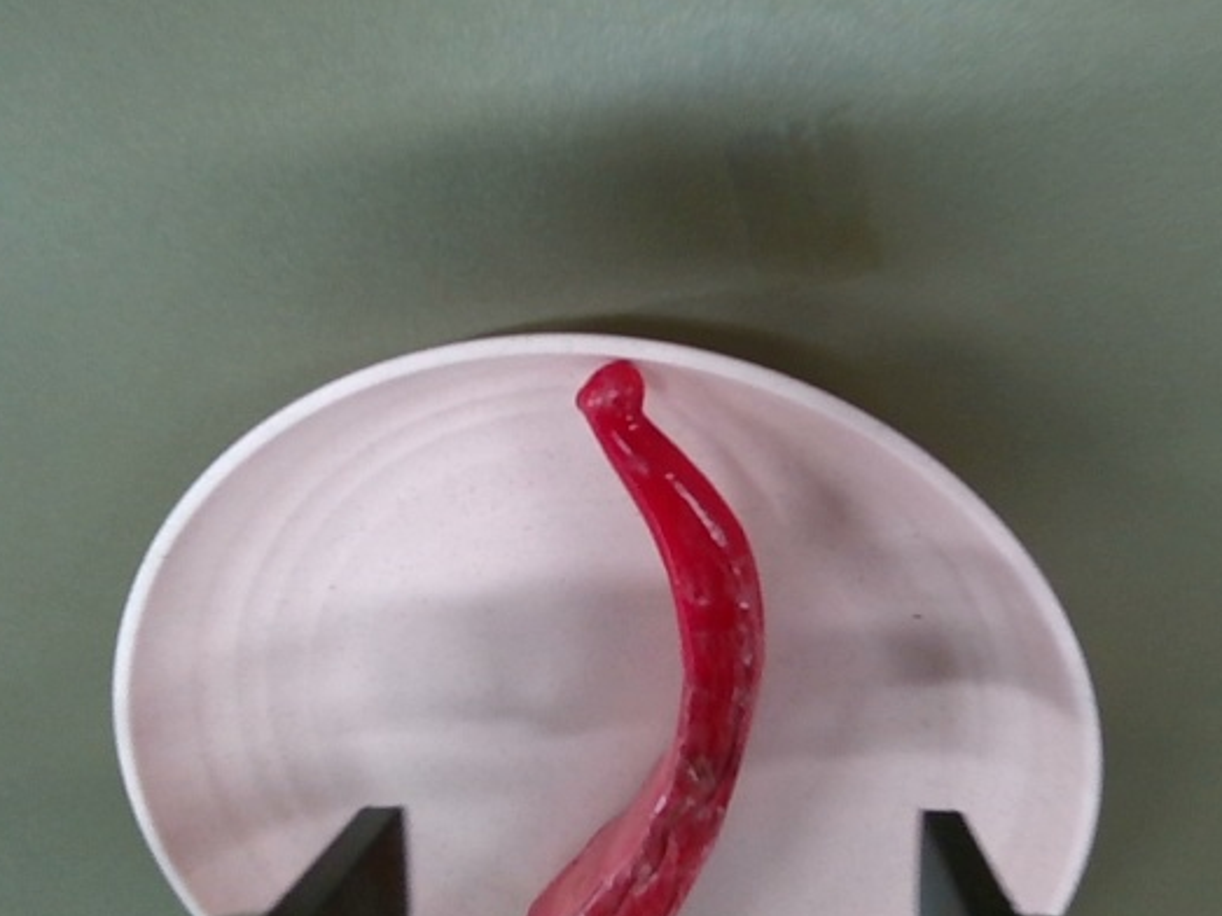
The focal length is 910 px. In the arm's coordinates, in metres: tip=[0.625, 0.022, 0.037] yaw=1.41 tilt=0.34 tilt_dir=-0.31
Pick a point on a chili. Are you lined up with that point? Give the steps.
Chili: at (713, 720)
Going straight down, the gripper lands at: (672, 784)
Offset right in the picture ≈ 0.009 m
Offset up in the picture ≈ 0.015 m
Picture right, in the arm's axes = (cos(yaw), sin(yaw)) = (cos(1.41), sin(1.41)) = (0.160, 0.987)
Picture up, in the arm's axes = (-sin(yaw), cos(yaw)) = (-0.987, 0.160)
Move = offset right * picture right + offset up * picture up = 0.009 * (0.160, 0.987) + 0.015 * (-0.987, 0.160) = (-0.013, 0.011) m
Goal = tip + move = (0.625, 0.022) + (-0.013, 0.011) = (0.612, 0.033) m
Length of the move = sqrt((-0.013)^2 + 0.011^2) = 0.017 m
Lined up (within 0.02 m)? 0.017 < 0.02, so yes
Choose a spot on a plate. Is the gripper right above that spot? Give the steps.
Plate: at (321, 625)
Going straight down, the gripper lands at: (672, 784)
Offset right in the picture ≈ -0.076 m
Offset up in the picture ≈ 0.021 m
Picture right, in the arm's axes = (cos(yaw), sin(yaw)) = (cos(1.41), sin(1.41)) = (0.160, 0.987)
Picture up, in the arm's axes = (-sin(yaw), cos(yaw)) = (-0.987, 0.160)
Move = offset right * picture right + offset up * picture up = -0.076 * (0.160, 0.987) + 0.021 * (-0.987, 0.160) = (-0.033, -0.072) m
Goal = tip + move = (0.625, 0.022) + (-0.033, -0.072) = (0.592, -0.050) m
Length of the move = sqrt((-0.033)^2 + (-0.072)^2) = 0.079 m
Lined up (within 0.02 m)? 0.079 >= 0.02, so no
